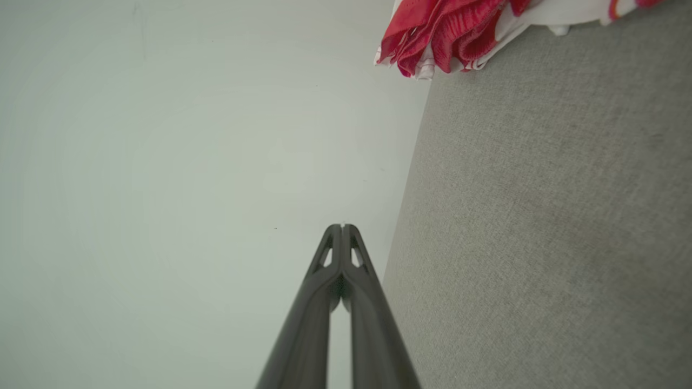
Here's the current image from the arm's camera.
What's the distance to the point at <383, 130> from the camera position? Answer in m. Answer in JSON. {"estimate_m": 0.589}
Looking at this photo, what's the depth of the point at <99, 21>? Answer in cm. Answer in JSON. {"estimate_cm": 51.1}
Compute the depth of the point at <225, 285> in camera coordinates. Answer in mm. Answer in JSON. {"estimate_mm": 790}
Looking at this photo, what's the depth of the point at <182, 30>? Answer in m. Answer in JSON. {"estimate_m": 0.523}
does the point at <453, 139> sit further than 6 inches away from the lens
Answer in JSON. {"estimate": true}
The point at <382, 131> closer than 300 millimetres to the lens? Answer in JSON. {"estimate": false}
